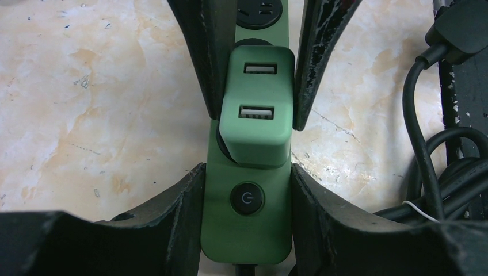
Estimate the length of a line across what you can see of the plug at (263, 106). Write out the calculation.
True span ≈ 2.4 cm
Edge pixels: (223, 103), (292, 109)
Span in the image = √((292 - 223)² + (109 - 103)²) = 69 px
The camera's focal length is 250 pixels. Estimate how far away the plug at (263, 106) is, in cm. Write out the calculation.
Distance = focal length · true span / span in the image = 250 · 2.4 / 69 = 8.7 cm
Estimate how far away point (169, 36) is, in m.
0.204
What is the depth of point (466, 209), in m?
0.152
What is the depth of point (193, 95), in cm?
18.3
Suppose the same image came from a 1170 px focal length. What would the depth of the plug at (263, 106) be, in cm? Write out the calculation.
Distance = focal length · true span / span in the image = 1170 · 2.4 / 69 = 40.7 cm
